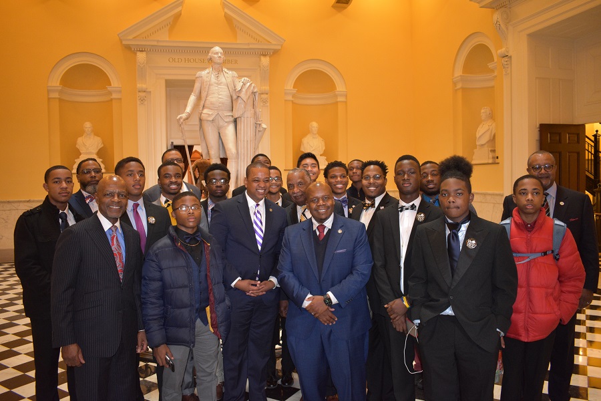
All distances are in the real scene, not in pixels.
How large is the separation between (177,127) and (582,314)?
33.8ft

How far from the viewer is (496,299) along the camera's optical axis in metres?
2.59

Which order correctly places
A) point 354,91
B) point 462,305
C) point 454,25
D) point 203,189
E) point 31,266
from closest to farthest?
point 462,305, point 31,266, point 203,189, point 454,25, point 354,91

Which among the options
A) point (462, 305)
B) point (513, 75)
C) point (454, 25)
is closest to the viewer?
point (462, 305)

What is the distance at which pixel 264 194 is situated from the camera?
3463 mm

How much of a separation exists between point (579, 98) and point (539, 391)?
7.37 m

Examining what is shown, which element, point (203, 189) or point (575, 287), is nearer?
point (575, 287)

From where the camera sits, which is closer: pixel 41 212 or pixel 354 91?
pixel 41 212

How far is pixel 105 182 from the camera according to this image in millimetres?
2732

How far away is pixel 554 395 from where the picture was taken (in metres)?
3.28

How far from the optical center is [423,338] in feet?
8.82

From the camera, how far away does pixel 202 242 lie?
10.2 feet

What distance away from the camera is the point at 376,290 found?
3.22 m

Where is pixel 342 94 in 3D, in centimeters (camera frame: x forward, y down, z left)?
(1255, -299, -118)

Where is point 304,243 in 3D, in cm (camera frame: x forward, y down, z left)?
(308, 30, -3)

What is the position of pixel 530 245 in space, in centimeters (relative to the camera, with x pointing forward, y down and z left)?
(286, 29, -148)

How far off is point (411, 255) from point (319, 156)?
9838 mm

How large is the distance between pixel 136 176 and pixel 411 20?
11.3 meters

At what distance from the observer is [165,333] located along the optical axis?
290 centimetres

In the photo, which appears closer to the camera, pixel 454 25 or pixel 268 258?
pixel 268 258

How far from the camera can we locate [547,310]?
277 centimetres

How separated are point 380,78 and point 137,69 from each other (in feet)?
21.6

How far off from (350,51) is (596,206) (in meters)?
7.40
